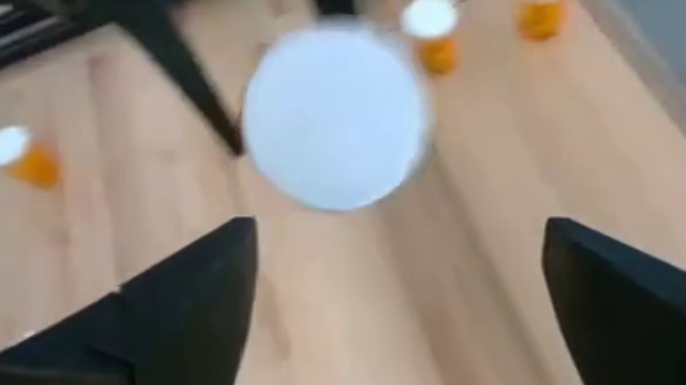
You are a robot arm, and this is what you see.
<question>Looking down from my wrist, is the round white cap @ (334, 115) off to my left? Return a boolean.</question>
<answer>true</answer>
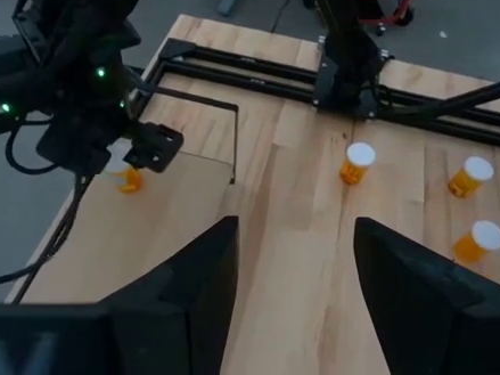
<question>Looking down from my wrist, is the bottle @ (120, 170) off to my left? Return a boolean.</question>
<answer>true</answer>
